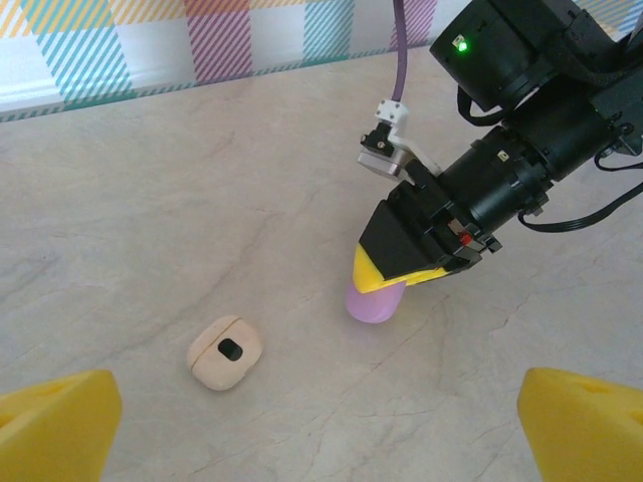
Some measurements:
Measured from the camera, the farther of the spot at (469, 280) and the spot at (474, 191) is the spot at (469, 280).
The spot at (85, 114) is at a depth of 48.8 cm.
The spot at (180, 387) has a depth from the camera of 28.7 cm.
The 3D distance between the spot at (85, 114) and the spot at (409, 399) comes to 49.1 cm.
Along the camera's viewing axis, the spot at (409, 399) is 29.6 cm out.
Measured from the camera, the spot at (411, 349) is 32.2 cm away.
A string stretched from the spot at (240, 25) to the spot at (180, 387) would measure 48.7 cm.
